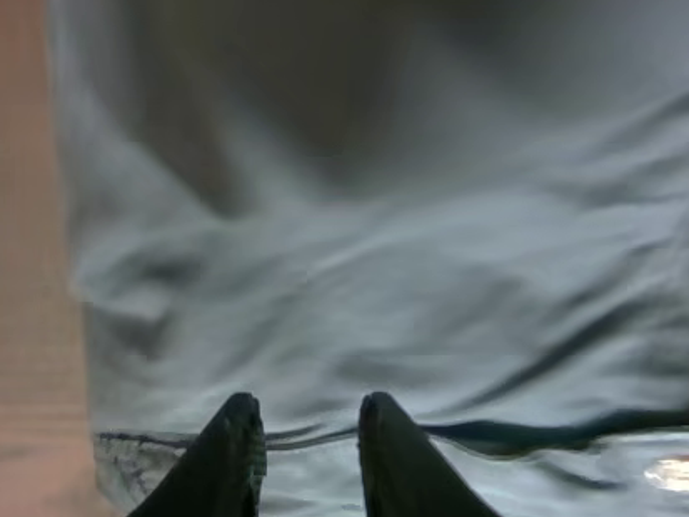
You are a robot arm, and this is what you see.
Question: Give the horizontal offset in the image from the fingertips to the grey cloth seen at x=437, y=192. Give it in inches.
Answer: From here, 1.8 in right.

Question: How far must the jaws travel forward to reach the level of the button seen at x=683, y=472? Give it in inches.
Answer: Around 4.4 in to go.

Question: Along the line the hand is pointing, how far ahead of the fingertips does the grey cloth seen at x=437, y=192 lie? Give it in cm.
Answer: 10.8 cm.

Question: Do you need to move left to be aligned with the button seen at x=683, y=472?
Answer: no

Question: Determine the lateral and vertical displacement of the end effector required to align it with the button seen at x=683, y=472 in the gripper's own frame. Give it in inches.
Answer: The gripper should go 7.1 in right and 5.9 in down.

